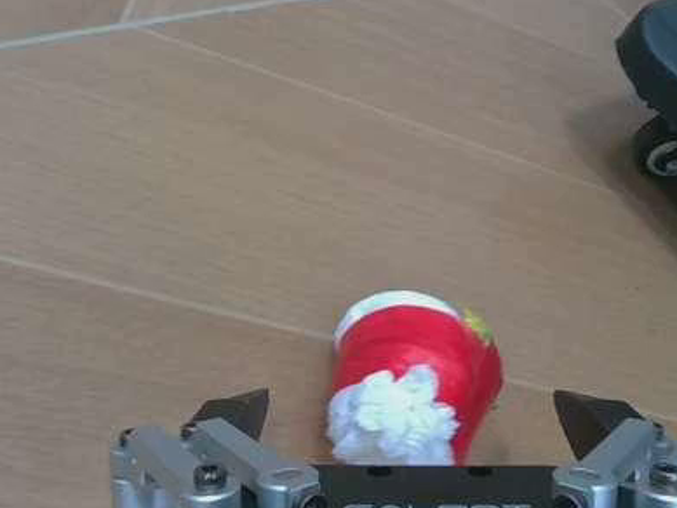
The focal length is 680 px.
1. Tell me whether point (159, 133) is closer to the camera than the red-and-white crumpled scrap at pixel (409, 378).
No.
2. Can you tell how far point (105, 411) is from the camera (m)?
About 0.213 m.
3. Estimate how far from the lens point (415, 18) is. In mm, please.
About 413 mm.
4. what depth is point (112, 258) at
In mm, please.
About 244 mm.
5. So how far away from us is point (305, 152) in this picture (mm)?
About 311 mm.
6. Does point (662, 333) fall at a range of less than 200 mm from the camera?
No.
